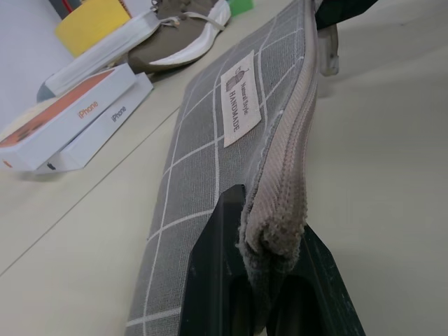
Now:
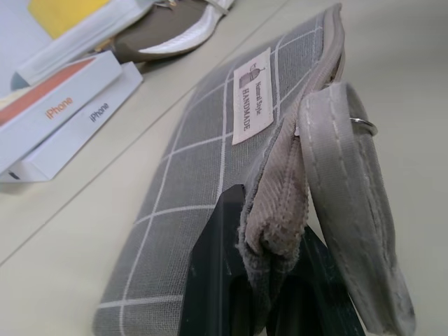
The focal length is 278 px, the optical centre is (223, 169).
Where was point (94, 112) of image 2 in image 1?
[114, 113]
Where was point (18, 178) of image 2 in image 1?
[54, 168]
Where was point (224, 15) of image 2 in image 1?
[221, 30]
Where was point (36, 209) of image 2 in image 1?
[74, 188]
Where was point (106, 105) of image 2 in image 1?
[124, 108]
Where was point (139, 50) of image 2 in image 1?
[149, 63]
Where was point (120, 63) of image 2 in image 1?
[135, 73]
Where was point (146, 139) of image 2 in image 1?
[161, 131]
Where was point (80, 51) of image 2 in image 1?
[100, 65]
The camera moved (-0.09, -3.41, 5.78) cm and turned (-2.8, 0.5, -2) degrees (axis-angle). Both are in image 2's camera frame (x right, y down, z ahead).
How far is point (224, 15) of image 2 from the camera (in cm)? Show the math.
Match in image 1: (221, 30)
Lens distortion: small
With the camera's turn undone = (221, 30) rotated by (2.8, -0.5, 2) degrees = (224, 13)
Parallax in y = 13 - 15 = -2 px, too small to triangulate
Depth by eye ≈ 49.5 cm
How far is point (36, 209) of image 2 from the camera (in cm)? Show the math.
Match in image 1: (74, 188)
Lens distortion: small
With the camera's turn undone = (74, 188) rotated by (2.8, -0.5, 2) degrees = (71, 169)
Parallax in y = 169 - 209 = -40 px
Pixels from centre = 169 - 169 = 0 px
Depth = (focal length * move down - pixels from centre * move ahead) / parallax = (278 * (-3.41) - 0 * 5.78) / (-40) = (-947.98 - 0) / (-40) = -947.98 / (-40) = 23.7 cm
